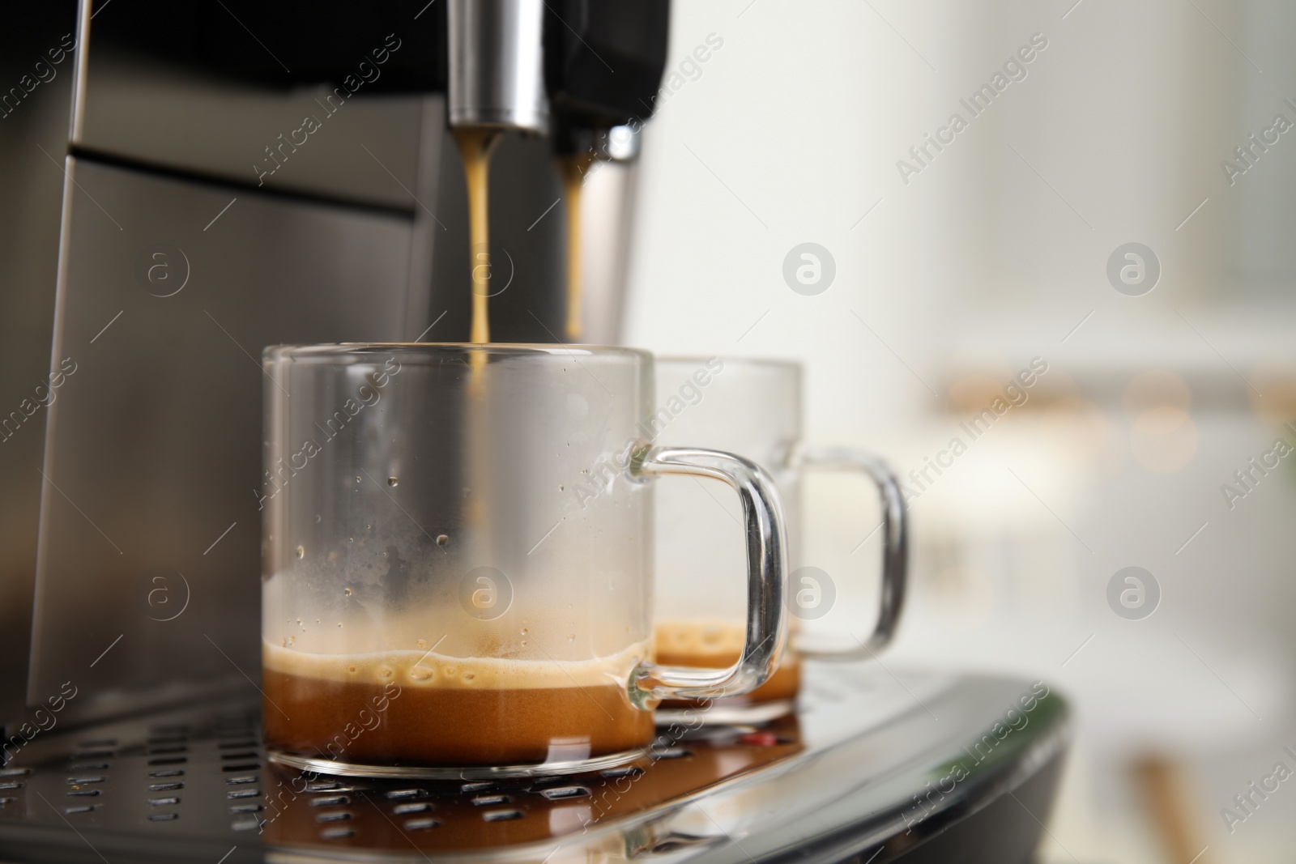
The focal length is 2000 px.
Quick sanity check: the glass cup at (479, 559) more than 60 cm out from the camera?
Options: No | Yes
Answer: No
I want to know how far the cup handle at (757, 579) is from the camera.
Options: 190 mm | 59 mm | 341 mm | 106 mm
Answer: 341 mm
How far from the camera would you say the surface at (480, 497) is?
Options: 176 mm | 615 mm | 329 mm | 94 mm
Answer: 329 mm
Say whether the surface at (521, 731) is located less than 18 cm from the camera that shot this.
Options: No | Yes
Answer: No
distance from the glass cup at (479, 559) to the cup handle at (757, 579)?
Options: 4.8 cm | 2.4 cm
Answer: 4.8 cm
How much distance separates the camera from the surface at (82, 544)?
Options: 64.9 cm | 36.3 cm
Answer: 36.3 cm
